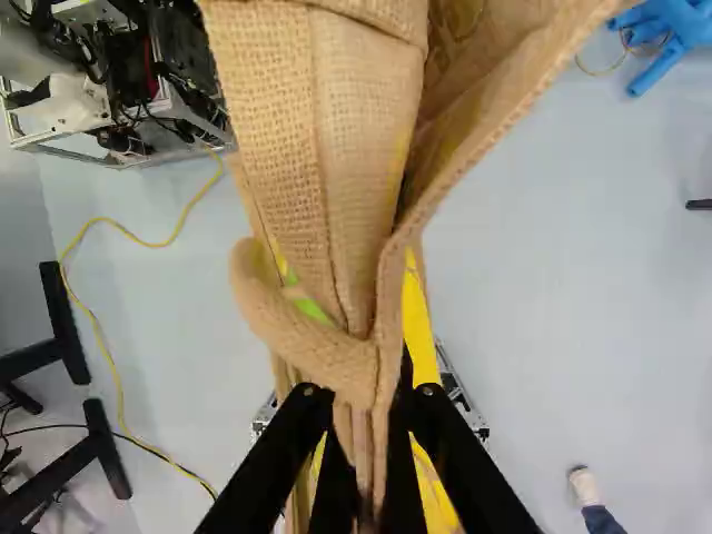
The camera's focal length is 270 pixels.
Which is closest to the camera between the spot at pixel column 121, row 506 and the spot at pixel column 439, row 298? the spot at pixel column 439, row 298
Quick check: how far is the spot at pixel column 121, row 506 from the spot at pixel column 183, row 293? around 137.3 cm
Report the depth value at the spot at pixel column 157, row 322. around 121.3 cm
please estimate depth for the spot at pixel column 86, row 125 around 63.2 cm
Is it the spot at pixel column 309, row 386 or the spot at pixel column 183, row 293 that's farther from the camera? the spot at pixel column 183, row 293
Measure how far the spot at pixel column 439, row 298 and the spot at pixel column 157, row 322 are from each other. around 127.9 cm
